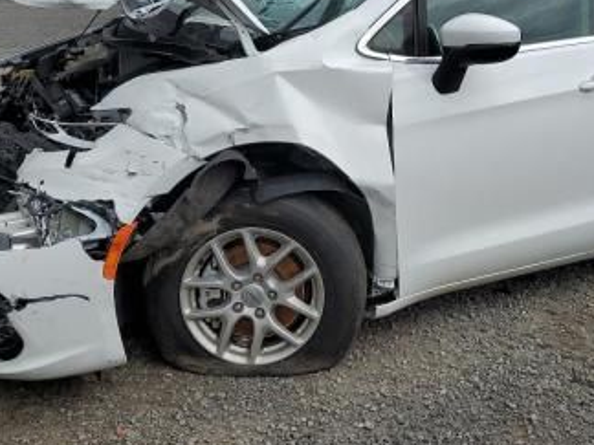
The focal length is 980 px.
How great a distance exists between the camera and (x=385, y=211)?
346cm

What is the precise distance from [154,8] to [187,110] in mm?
791

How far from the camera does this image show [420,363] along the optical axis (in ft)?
11.9

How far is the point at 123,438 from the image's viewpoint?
3.22 metres

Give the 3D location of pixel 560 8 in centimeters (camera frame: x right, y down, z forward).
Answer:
(102, -83, 369)

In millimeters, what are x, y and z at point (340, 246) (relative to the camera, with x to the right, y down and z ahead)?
(148, 81, 3379)

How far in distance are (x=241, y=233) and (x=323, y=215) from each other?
286 mm

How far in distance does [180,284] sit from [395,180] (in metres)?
0.81

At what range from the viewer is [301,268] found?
3.44 m

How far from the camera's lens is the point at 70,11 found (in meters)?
3.67

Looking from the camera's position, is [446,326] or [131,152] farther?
[446,326]

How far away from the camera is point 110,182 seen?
325cm

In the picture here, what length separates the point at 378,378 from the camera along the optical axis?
3.54 m

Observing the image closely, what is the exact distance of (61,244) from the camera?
3.09 meters

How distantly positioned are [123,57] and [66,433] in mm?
1385

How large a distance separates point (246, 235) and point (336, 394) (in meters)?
0.63

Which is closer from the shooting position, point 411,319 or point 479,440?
point 479,440

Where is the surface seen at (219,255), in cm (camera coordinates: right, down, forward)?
(-26, 11, 336)

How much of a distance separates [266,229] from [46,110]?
1.03 m

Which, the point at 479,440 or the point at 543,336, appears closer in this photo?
the point at 479,440

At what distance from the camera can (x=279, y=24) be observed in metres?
3.58
